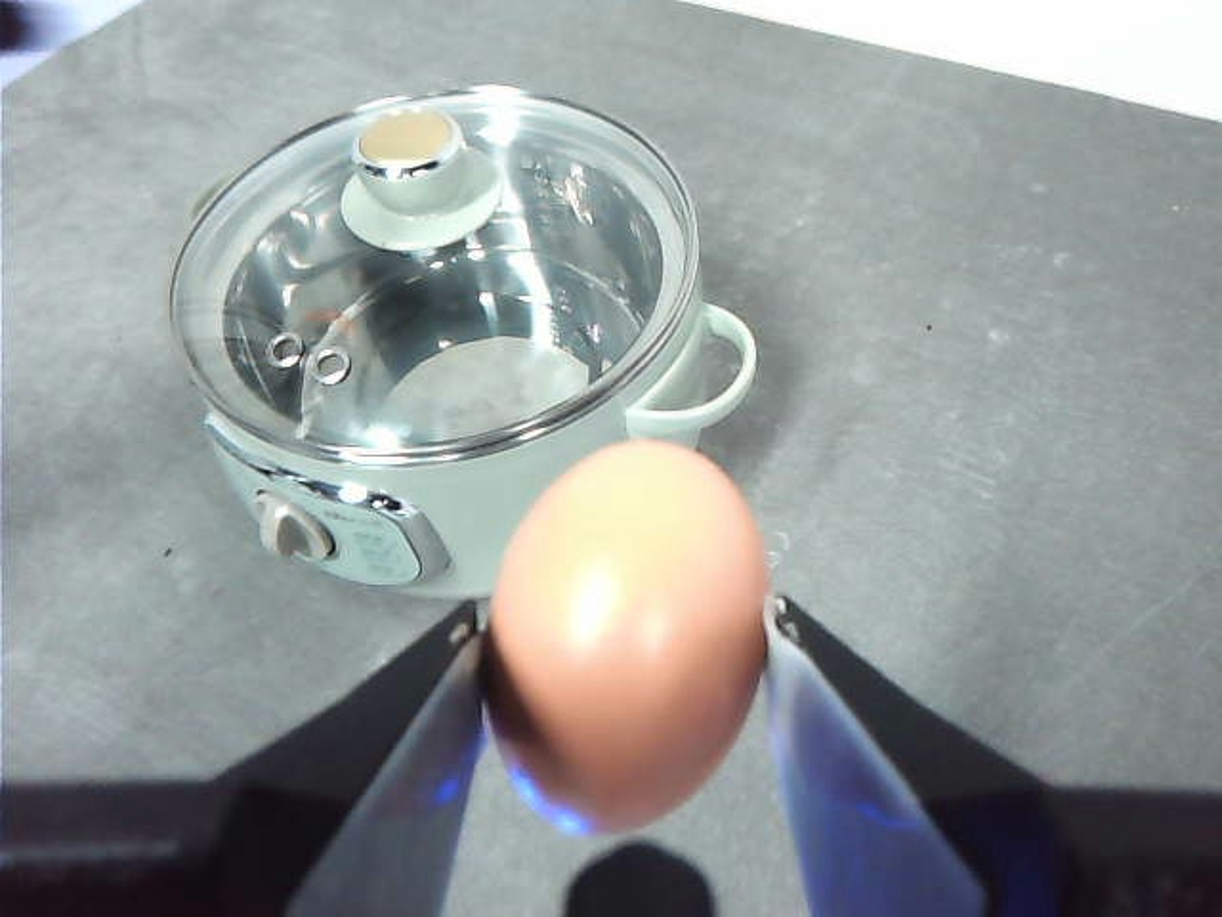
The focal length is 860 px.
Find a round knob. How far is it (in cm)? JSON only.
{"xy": [291, 533], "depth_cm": 37.1}
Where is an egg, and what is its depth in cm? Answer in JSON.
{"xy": [625, 619], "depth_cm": 11.0}
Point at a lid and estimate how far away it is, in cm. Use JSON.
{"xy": [434, 277], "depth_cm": 50.1}
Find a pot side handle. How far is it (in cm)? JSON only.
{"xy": [646, 421], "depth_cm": 35.5}
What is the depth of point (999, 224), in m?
0.58
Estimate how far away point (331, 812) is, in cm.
7.4
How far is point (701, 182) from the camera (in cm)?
62.7
